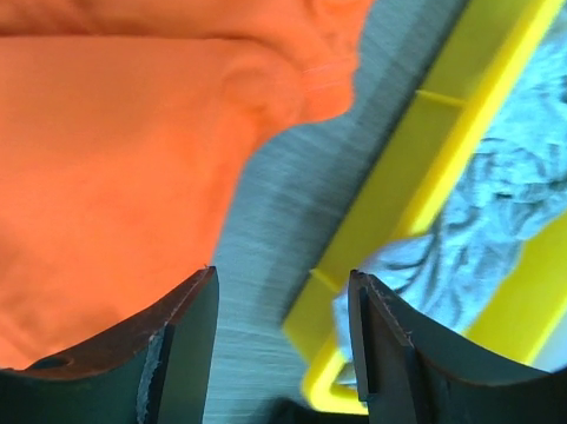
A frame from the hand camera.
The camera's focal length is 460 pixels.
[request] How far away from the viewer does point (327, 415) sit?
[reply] 36 centimeters
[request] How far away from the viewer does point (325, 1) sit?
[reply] 22 centimeters
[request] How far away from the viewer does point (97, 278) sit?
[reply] 21 centimeters
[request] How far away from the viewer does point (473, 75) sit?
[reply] 25 centimeters
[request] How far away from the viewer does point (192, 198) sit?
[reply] 21 centimeters
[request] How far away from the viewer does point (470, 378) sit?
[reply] 6 centimeters
